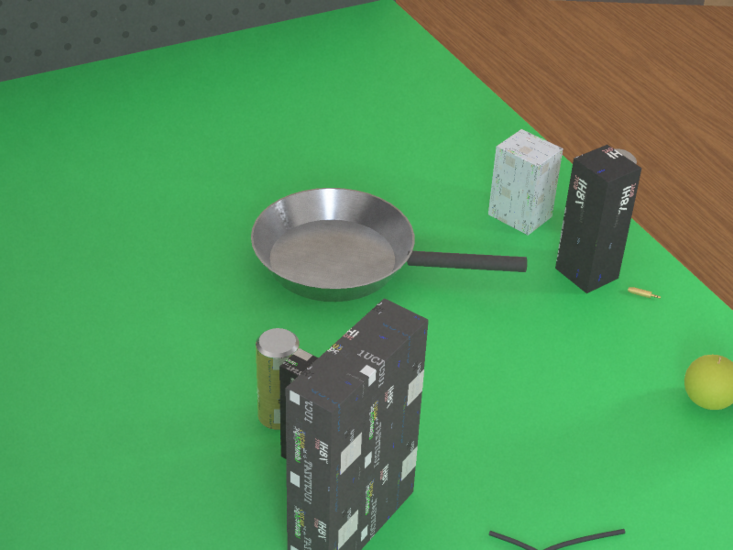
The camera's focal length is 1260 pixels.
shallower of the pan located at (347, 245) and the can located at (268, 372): can
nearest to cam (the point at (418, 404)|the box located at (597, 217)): point at (418, 404)
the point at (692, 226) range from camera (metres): 3.16
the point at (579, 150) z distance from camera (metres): 3.41
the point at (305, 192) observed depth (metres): 1.93
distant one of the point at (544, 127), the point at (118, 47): point at (544, 127)
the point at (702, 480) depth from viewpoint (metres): 1.57
